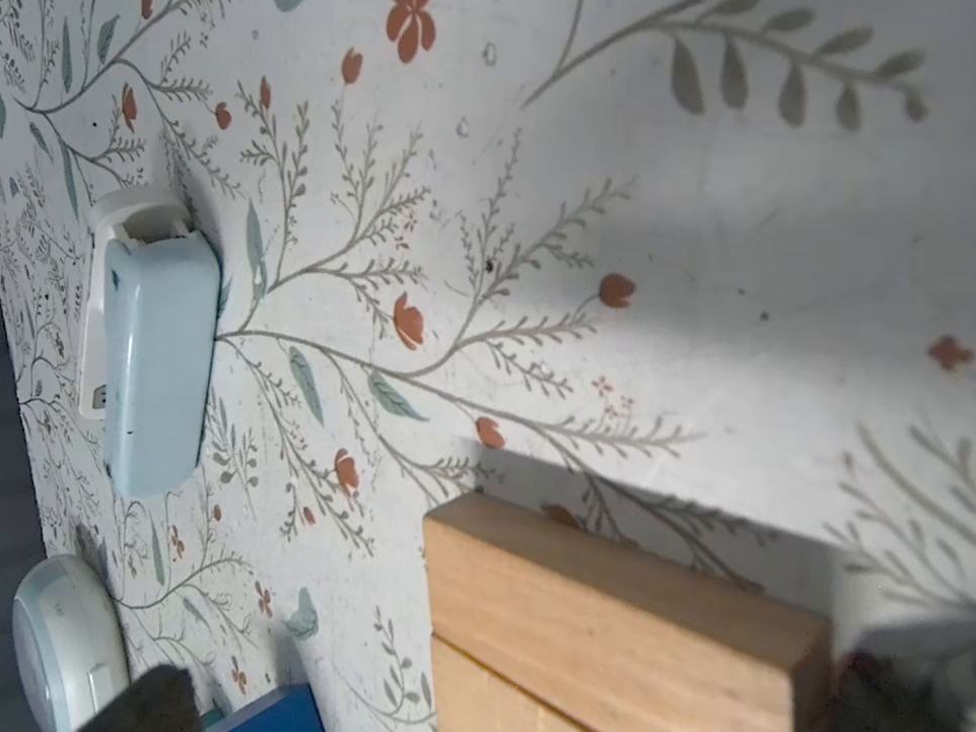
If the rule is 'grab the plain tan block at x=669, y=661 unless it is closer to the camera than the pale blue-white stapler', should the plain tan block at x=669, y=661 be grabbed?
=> no
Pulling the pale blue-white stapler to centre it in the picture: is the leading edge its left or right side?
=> right
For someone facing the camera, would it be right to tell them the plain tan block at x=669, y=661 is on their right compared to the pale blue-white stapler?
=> no
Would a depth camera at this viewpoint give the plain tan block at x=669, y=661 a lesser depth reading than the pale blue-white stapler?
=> yes
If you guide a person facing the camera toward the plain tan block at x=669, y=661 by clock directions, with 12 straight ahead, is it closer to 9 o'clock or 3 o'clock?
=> 9 o'clock
